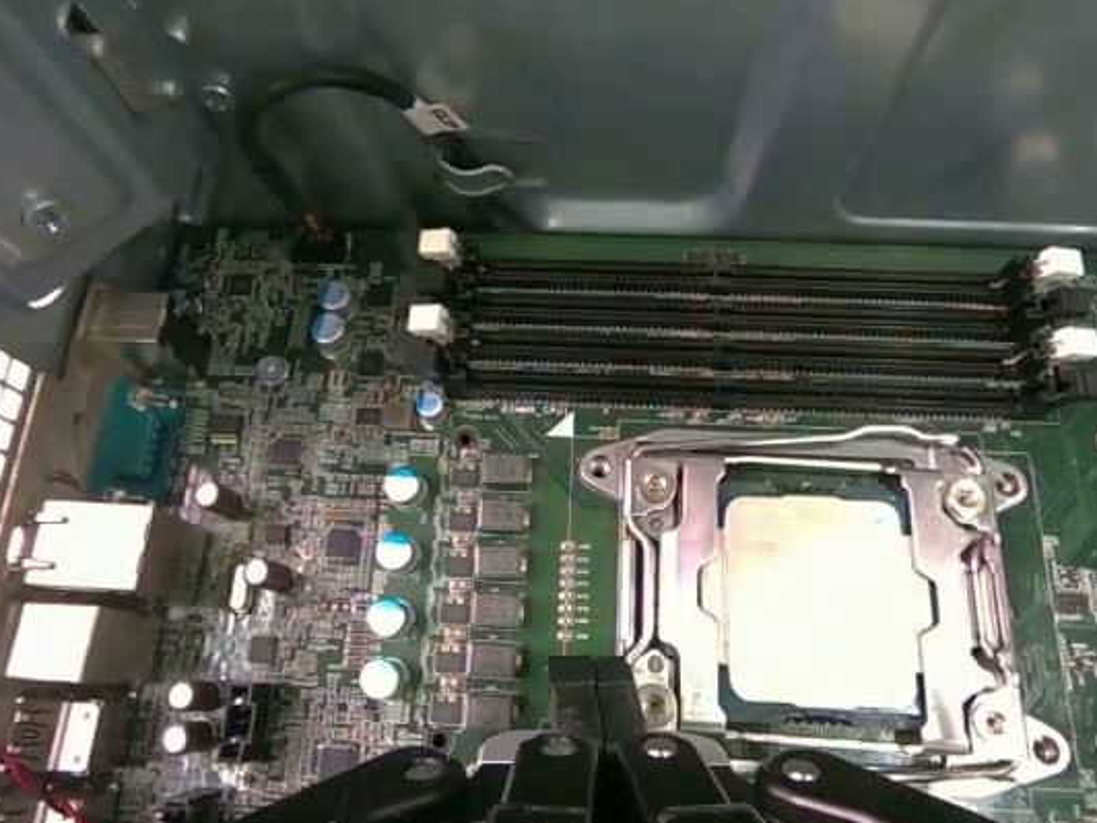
If every pixel's x were replaced by width minus x, which side would the cpu land on, left or right? left
In a selfie-style mirrored version of this photo, is the cpu on the left side? yes
